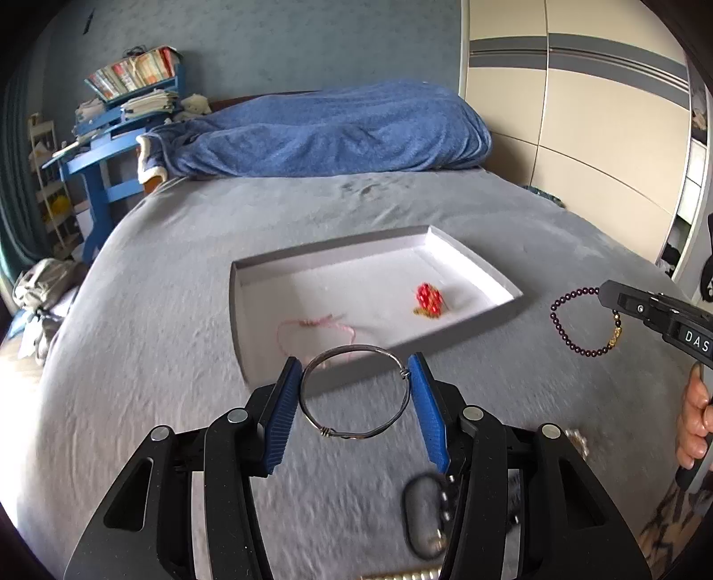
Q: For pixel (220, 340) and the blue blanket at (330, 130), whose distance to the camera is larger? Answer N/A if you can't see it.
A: The blue blanket at (330, 130)
